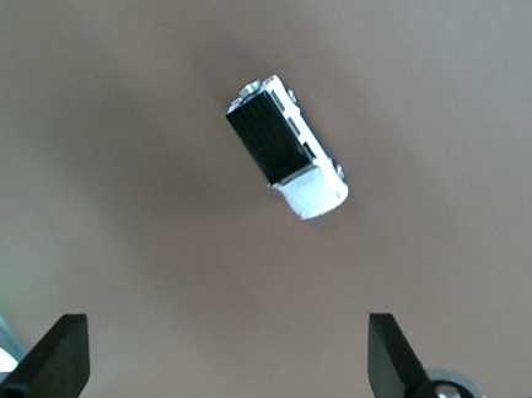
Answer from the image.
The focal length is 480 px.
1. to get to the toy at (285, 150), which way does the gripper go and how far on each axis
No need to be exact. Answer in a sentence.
To land the fingertips on the toy at (285, 150), translate the gripper 1 in to the right, 1 in up and 9 in forward.
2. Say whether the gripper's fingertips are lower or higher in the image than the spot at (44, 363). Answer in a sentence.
The gripper's fingertips are higher in the image.
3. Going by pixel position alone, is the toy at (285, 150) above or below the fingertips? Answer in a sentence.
The toy at (285, 150) appears above the fingertips in the photo.
